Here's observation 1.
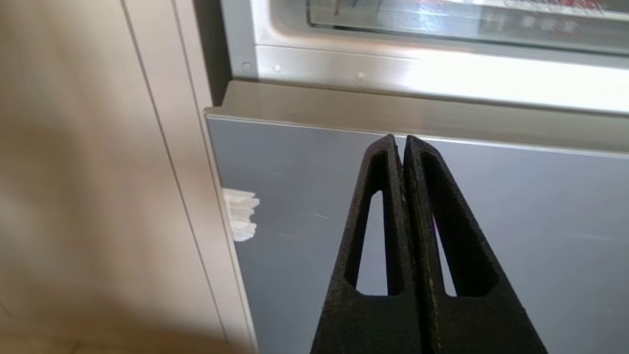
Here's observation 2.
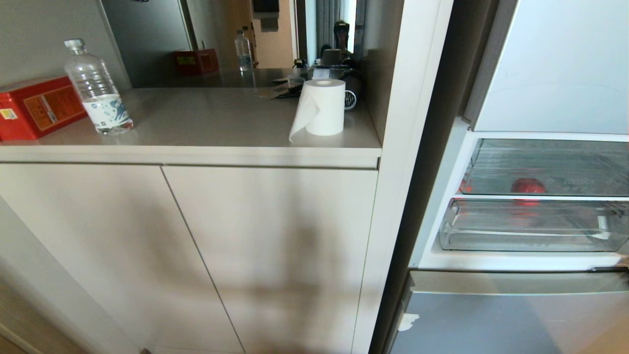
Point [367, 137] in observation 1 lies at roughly 44.8 cm from the camera.
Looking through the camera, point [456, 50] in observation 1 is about 44.4 cm away.
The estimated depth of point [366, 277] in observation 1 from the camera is 59.2 cm.
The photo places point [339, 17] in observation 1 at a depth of 45.9 cm.
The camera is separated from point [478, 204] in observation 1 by 49.6 cm.
